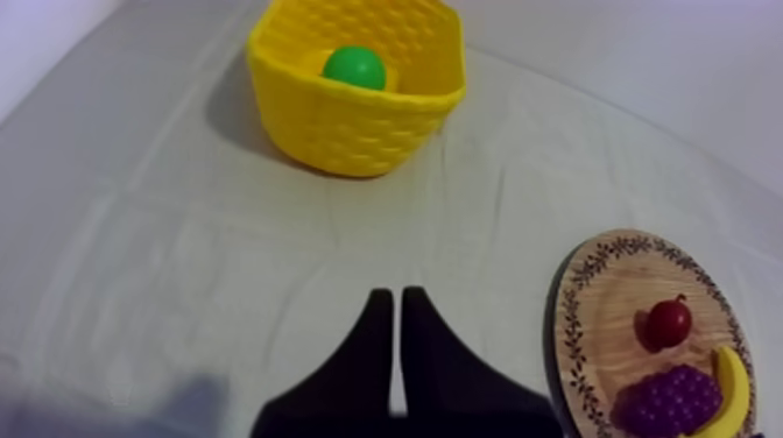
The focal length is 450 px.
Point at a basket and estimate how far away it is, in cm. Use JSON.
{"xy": [350, 122], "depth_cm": 36.6}
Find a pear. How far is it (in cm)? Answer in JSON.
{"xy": [354, 68], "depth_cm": 43.2}
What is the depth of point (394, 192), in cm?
44.7
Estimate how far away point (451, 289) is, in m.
0.393
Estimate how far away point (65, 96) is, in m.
0.416
